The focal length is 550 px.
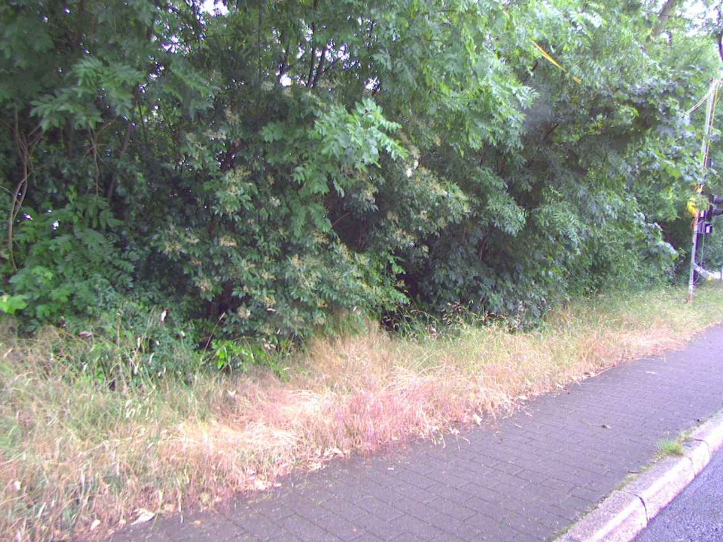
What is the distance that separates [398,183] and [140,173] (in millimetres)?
2654

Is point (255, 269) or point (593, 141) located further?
point (593, 141)

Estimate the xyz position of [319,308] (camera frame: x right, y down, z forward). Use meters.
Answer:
(-0.43, 0.37, 5.61)

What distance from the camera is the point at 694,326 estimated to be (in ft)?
38.6

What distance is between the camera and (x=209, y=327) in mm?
5116

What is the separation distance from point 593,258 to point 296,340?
8558mm

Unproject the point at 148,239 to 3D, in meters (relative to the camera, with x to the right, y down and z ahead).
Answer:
(-1.83, -0.26, 4.57)

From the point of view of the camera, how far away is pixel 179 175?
15.9ft

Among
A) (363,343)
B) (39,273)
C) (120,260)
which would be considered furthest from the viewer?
(363,343)

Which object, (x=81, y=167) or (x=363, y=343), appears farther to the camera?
(x=363, y=343)

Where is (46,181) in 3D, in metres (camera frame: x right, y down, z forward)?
(-2.40, -0.66, 3.97)

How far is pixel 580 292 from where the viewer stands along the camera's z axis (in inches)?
466

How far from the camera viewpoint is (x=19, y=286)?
12.4 feet

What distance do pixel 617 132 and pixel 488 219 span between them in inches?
83.5

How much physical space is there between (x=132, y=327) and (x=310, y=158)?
1.93 metres

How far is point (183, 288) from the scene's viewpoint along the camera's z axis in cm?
497

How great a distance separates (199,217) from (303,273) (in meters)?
1.01

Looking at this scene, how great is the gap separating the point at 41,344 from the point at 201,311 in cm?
237

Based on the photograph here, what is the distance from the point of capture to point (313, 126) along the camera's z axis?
13.0 feet

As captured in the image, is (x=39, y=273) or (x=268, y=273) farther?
(x=268, y=273)

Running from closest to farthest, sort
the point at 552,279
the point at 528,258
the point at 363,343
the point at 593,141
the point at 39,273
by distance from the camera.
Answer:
1. the point at 39,273
2. the point at 363,343
3. the point at 593,141
4. the point at 528,258
5. the point at 552,279

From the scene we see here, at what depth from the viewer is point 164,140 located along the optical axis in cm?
456

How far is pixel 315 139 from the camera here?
3.91 meters
